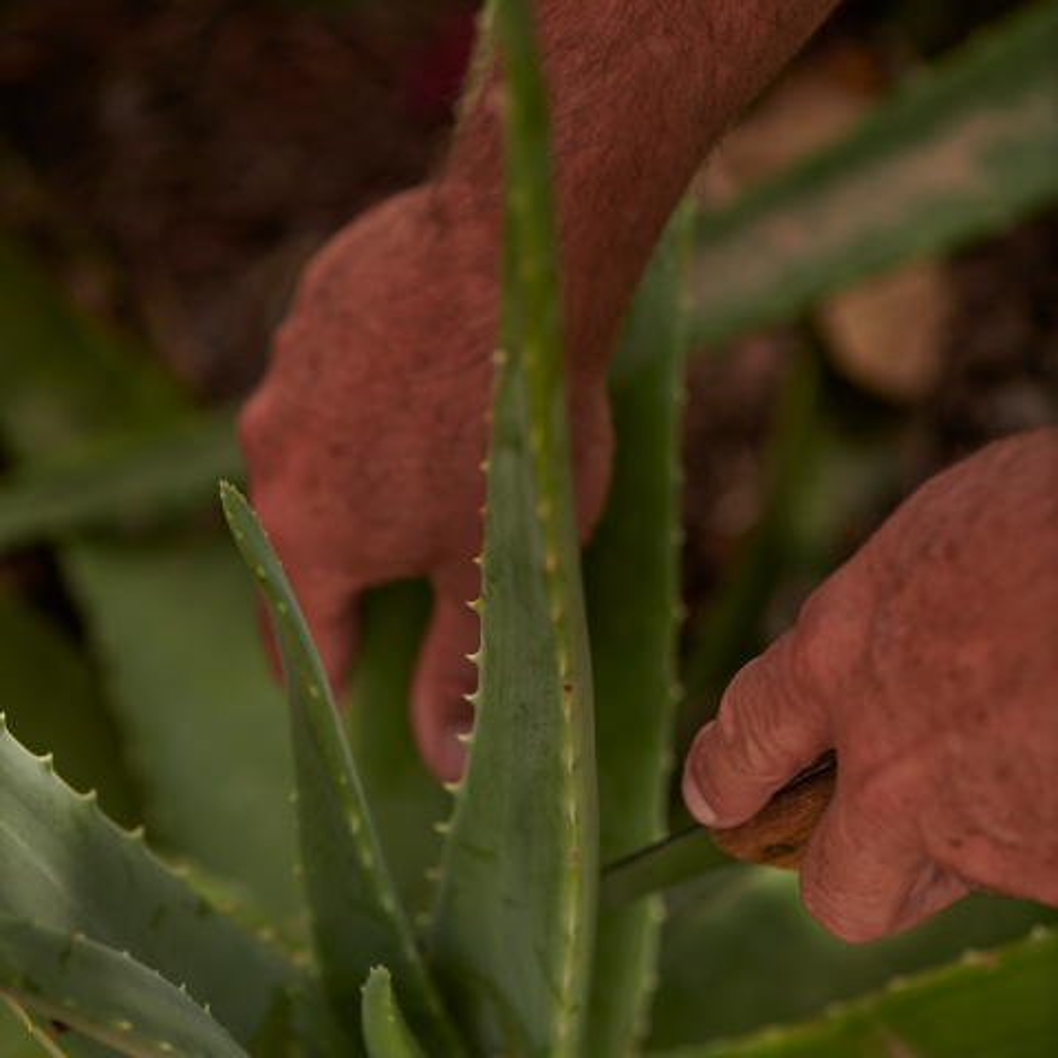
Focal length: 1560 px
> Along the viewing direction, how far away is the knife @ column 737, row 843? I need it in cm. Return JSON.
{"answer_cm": 33.7}
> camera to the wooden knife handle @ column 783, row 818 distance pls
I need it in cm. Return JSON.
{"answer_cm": 32.2}
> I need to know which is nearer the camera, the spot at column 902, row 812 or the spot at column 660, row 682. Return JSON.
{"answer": "spot at column 902, row 812"}
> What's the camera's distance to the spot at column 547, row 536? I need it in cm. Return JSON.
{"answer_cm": 27.2}
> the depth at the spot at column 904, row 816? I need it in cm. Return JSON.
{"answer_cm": 27.8}
